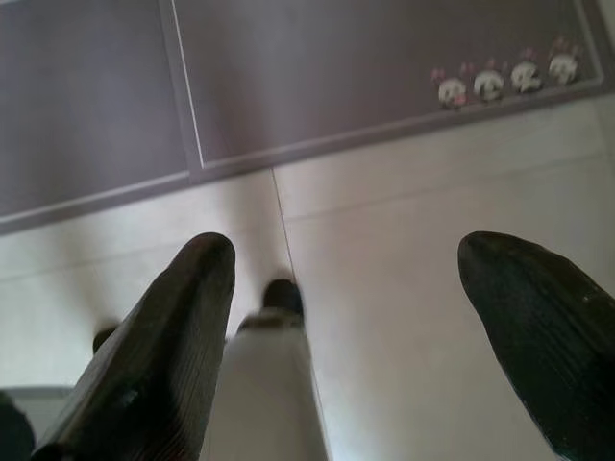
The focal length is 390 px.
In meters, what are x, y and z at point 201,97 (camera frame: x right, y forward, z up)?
(-0.184, 0.680, 0.221)

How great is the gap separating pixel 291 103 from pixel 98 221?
395mm

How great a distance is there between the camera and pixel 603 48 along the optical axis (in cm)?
66.4

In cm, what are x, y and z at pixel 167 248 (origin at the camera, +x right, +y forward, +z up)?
(-23.8, 66.7, -4.3)

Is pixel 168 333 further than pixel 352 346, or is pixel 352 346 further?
pixel 352 346

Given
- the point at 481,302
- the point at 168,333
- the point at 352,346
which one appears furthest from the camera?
the point at 352,346

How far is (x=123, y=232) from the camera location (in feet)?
2.202

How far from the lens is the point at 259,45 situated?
0.681 meters

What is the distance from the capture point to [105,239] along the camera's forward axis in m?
0.672

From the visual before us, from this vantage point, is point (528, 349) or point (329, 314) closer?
point (528, 349)

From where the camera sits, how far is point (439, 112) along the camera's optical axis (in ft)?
2.171

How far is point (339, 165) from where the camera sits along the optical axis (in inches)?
26.18

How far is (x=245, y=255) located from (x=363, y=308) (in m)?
0.218

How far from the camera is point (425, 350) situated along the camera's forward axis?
0.638 metres

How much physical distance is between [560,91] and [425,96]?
0.232m

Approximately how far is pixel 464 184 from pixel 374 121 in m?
0.188

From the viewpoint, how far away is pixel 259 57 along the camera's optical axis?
68.0 centimetres

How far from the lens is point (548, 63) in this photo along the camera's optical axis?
2.174 feet

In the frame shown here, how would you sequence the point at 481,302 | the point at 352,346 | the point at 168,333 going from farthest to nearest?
the point at 352,346 > the point at 481,302 > the point at 168,333

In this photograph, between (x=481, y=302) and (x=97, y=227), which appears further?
(x=97, y=227)

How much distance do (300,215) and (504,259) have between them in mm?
584

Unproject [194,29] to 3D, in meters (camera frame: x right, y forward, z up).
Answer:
(-0.198, 0.688, 0.346)

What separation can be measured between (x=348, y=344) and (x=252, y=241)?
0.775 feet
